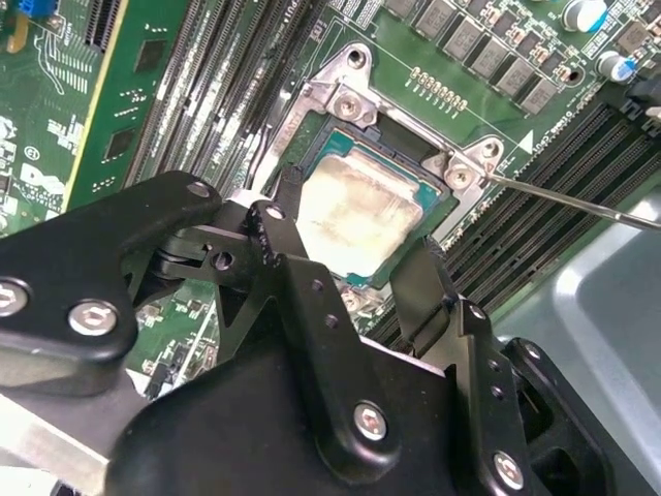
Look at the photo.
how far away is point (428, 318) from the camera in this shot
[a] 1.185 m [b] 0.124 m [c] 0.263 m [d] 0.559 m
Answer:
b
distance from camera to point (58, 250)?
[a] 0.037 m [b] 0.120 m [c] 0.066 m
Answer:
c
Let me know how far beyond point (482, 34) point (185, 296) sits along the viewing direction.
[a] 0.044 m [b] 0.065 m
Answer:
b
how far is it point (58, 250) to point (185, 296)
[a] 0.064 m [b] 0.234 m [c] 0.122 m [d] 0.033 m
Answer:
c
